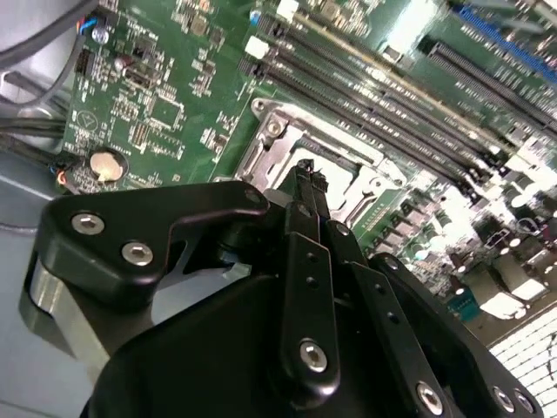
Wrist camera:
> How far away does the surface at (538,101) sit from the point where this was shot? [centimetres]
Maybe 17.8 centimetres.
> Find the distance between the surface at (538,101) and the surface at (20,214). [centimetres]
I'd say 30.0 centimetres.
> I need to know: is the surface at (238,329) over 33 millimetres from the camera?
yes
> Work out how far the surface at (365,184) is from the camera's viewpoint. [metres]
Around 0.206 metres.
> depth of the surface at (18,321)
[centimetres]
Maybe 16.5 centimetres.
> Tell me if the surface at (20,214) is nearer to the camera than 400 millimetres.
yes
